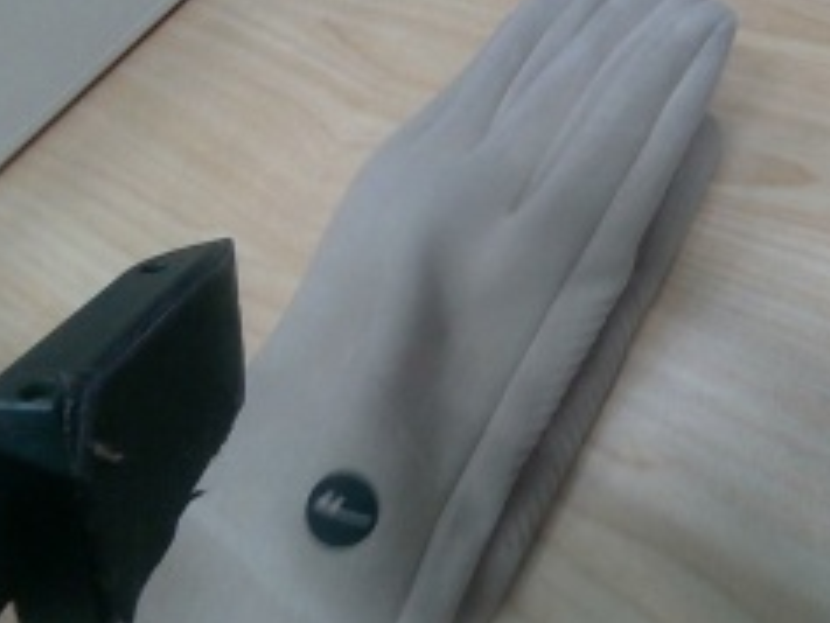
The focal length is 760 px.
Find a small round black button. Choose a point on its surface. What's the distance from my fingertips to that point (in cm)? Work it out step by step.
Where the fingertips would meet: at (534, 306), depth: about 11.2 cm
Small round black button: at (337, 512), depth: about 16.2 cm
Ahead = object depth - fingertip depth = 16.2 - 11.2 = 5.0 cm
Right of the fingertips: about -3.8 cm
Down from the fingertips: about 4.8 cm
Straight-line distance = sqrt(ahead^2 + right^2 + down^2) = sqrt(5.0^2 + (-3.8)^2 + 4.8^2) = 7.9 cm
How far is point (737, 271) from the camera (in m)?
0.200
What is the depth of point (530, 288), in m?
0.179
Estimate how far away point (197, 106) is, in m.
0.287
